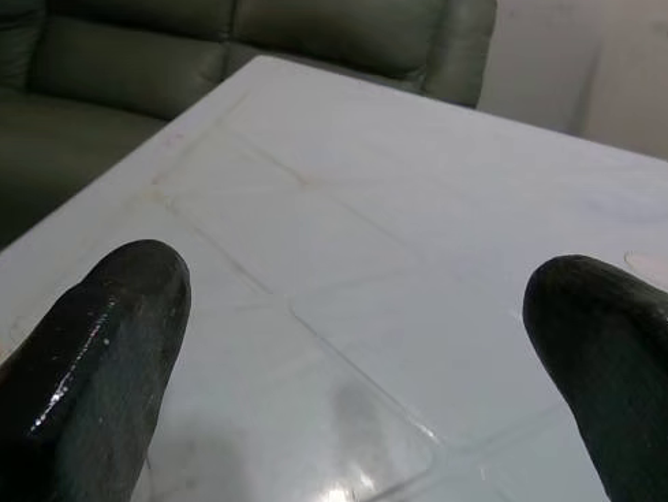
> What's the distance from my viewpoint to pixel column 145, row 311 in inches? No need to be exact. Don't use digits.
three inches
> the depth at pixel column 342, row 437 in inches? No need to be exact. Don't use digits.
eight inches
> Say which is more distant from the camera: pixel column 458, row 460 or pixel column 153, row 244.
pixel column 458, row 460
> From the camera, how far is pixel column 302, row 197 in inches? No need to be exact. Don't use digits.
fifteen inches
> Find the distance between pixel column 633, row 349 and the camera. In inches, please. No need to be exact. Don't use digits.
three inches
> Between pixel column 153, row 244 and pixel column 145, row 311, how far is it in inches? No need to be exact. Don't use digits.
one inch
